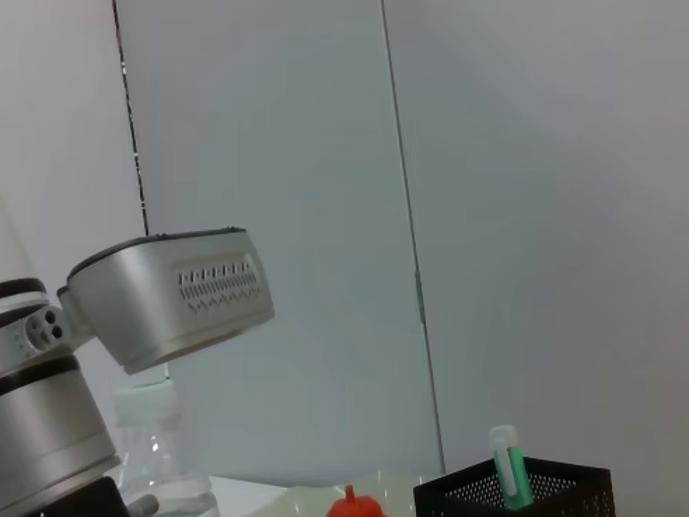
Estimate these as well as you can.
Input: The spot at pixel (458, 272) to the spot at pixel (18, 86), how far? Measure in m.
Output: About 0.538 m.
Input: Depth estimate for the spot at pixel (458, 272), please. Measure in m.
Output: About 0.723 m.
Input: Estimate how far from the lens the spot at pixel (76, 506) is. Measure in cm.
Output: About 34.0 cm.
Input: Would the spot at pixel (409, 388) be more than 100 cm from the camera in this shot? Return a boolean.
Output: False
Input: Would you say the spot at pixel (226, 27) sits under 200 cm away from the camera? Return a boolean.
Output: True
